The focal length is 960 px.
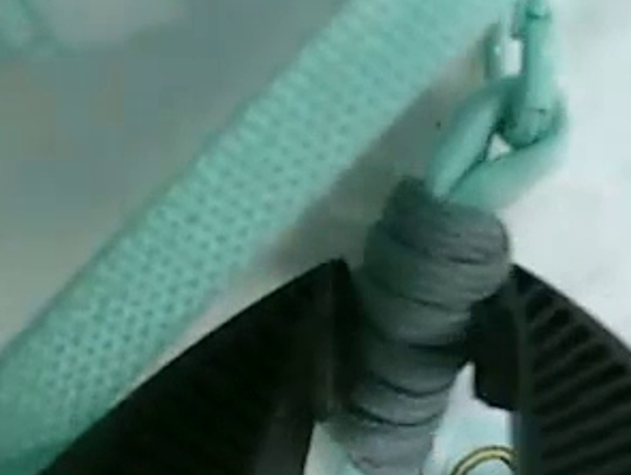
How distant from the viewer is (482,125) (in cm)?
12.5

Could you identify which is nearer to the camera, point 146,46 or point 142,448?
point 142,448

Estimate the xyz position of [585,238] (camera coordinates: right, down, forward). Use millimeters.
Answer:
(41, 0, 144)

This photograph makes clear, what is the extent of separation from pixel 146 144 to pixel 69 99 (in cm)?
1.2

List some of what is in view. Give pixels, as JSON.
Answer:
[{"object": "teal zipper band", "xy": [354, 138]}, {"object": "teal chain link", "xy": [512, 120]}]

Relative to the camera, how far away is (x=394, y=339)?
12.4 centimetres

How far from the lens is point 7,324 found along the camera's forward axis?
15.0 cm

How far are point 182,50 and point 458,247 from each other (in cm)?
4.7

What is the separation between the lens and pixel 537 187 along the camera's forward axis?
143mm

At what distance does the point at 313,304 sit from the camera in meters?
0.127

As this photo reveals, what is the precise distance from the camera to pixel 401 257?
12.1 centimetres

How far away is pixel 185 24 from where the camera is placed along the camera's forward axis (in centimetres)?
13.3

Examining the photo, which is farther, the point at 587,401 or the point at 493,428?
the point at 493,428

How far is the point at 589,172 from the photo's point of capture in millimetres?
142

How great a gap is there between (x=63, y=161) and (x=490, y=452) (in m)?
0.079

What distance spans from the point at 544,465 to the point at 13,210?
84 millimetres

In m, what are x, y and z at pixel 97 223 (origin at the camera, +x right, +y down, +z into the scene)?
(-0.031, -0.002, 0.144)
